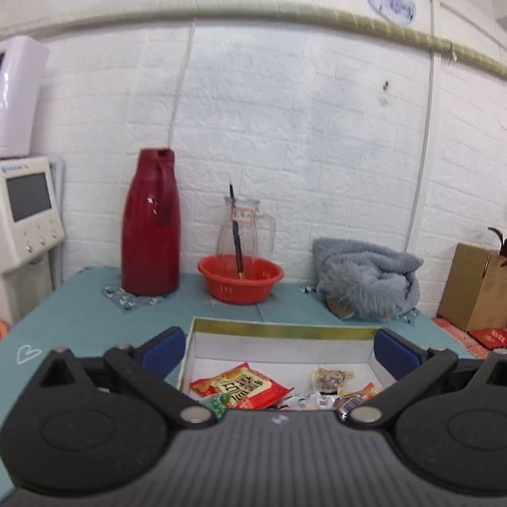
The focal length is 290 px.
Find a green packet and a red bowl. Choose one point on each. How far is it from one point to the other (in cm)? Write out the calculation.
Green packet: at (215, 402), depth ≈ 23.6 cm
Red bowl: at (235, 291), depth ≈ 56.3 cm
Difference in the image plane ≈ 7.4 cm
Depth difference = 56.3 − 23.6 = 32.7 cm
Total distance = √(difference in the image plane² + depth difference²) = √(7.4² + 32.7²) = 33.5 cm
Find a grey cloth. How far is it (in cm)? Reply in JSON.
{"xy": [374, 279], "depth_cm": 62.1}
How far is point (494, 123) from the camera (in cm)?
72.3
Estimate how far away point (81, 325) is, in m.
0.394
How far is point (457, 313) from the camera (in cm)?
79.1
